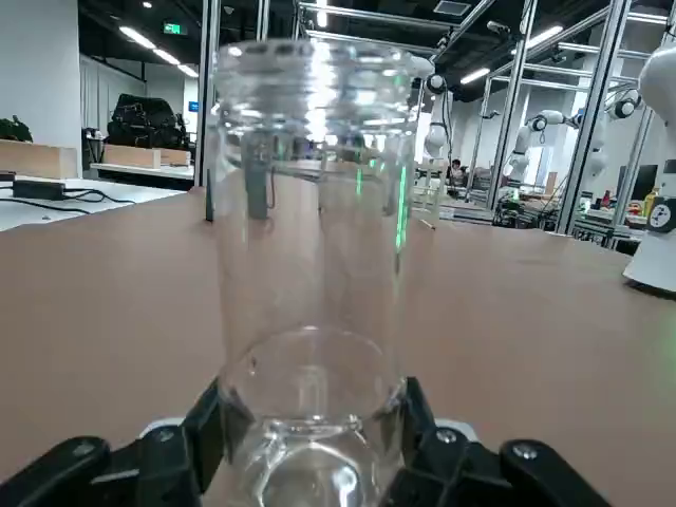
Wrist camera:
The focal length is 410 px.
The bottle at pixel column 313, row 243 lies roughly 0.069m from the fingertips.
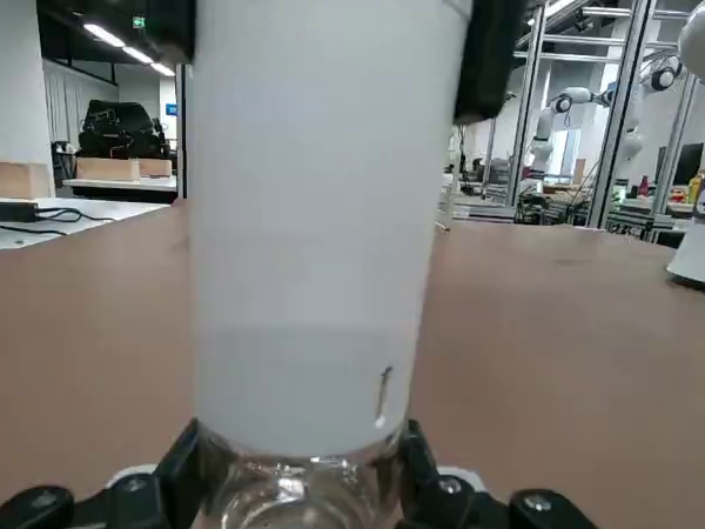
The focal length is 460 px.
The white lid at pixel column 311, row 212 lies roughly 0.087m from the fingertips.
